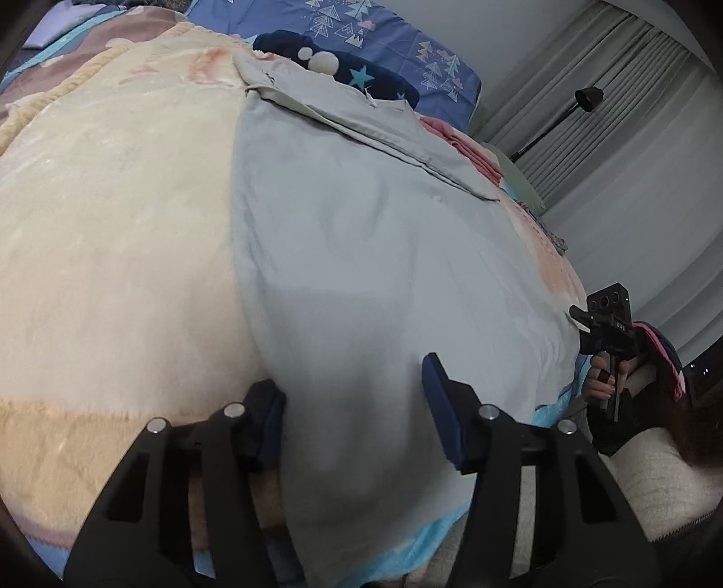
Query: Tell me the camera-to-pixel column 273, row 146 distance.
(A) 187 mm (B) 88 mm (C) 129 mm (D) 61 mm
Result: (A)
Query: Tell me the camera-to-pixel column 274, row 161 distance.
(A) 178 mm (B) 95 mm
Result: (A)
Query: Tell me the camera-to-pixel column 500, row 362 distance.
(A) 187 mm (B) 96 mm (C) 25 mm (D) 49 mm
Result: (A)
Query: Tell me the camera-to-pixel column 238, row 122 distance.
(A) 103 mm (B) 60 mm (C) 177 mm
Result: (C)
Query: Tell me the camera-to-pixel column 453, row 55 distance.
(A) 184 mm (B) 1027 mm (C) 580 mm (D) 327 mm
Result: (B)
